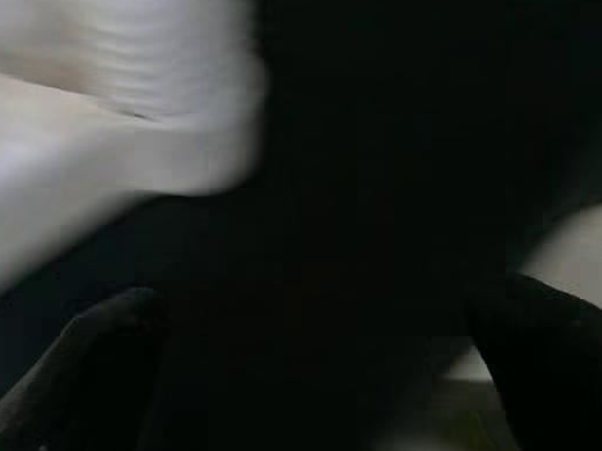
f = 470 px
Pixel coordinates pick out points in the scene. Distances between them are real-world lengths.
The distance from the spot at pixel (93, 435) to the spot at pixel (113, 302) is 2.8 cm.
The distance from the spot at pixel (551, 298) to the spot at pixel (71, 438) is 7.7 cm.
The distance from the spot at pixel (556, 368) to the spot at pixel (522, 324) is 1.0 cm.
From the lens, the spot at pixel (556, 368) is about 7.2 cm away.
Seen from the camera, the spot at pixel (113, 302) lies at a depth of 8.7 cm.
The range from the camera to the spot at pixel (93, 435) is 6.4 cm.
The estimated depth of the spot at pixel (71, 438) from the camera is 6.0 cm.
